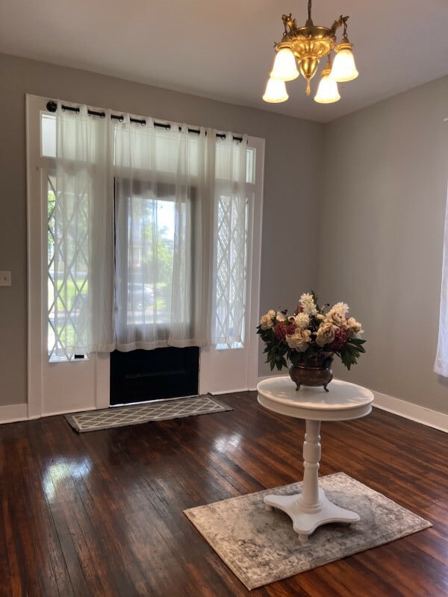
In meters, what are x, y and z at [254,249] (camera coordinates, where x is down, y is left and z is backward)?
(-0.48, -0.30, -4.46)

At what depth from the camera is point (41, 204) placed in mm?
3541

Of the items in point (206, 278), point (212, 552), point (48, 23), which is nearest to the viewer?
point (212, 552)

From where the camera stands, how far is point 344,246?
15.1 ft

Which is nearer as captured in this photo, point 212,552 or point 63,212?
point 212,552

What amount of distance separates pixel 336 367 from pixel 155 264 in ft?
7.28

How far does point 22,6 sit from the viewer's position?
2.71 metres

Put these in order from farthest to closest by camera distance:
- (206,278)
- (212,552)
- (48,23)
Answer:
(206,278)
(48,23)
(212,552)

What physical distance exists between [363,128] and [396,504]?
3.35m

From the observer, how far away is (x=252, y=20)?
281cm

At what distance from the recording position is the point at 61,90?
359 centimetres

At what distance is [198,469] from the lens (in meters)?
2.82

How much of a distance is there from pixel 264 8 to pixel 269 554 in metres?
2.88

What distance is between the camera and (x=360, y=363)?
440 cm

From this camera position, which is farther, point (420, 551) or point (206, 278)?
point (206, 278)

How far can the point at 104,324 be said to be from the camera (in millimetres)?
3758

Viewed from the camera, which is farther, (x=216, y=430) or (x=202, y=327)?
(x=202, y=327)

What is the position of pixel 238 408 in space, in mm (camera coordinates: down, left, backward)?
(969, -128, -4023)

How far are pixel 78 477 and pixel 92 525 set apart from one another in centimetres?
52

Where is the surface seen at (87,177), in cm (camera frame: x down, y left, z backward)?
(-96, 108, -363)

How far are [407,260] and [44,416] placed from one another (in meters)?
3.28

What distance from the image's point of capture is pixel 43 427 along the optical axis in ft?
11.3

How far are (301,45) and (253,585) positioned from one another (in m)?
2.38
